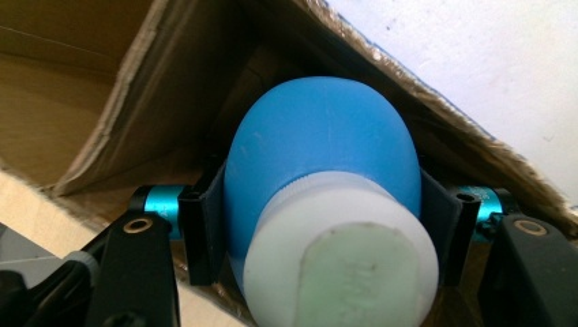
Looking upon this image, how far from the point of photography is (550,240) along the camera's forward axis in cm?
6.5

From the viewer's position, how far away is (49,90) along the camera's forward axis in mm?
155

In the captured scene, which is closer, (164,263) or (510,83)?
(164,263)

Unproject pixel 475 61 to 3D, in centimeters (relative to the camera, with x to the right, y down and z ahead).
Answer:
(14.8, -8.1, 23.3)

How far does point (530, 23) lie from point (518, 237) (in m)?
0.243

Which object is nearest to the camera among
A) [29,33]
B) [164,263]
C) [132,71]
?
[164,263]

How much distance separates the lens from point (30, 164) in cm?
10.1

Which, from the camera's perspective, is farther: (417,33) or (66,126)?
(417,33)

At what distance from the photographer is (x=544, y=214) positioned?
0.270 feet

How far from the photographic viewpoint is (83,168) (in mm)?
97

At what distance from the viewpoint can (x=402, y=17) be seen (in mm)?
230

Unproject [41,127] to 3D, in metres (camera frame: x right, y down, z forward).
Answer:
(-0.104, -0.015, 0.123)

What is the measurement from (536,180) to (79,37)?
0.852ft

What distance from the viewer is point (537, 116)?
238 mm

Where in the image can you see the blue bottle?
[321,157]

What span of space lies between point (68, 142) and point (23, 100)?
3.2cm

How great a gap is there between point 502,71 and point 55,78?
0.314 meters

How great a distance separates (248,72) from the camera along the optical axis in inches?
9.54
